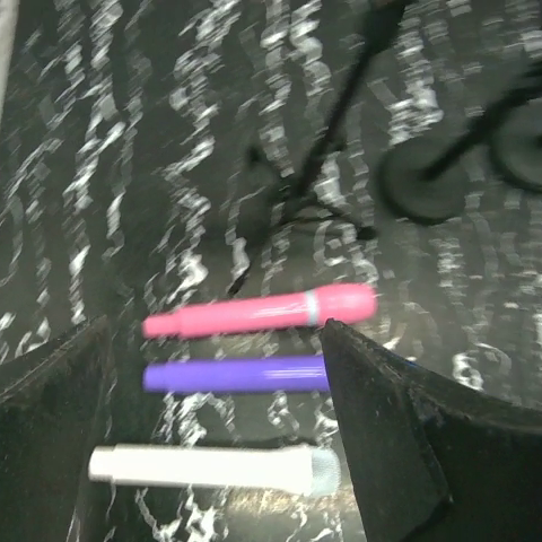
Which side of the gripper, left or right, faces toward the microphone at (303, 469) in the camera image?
right
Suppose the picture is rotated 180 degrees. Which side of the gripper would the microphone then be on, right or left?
left
